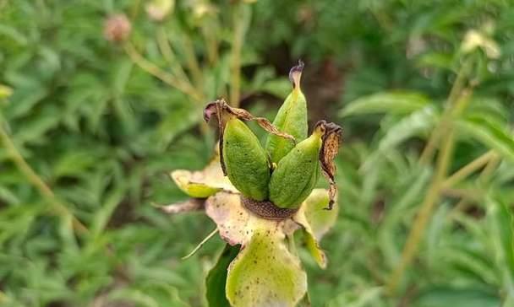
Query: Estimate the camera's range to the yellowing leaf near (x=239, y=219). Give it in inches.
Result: 11.7
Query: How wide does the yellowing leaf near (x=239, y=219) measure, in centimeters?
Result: 1.5
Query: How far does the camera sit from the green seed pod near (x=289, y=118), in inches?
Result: 11.2
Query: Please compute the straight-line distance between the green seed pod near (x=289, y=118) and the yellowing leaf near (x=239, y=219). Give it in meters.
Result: 0.036
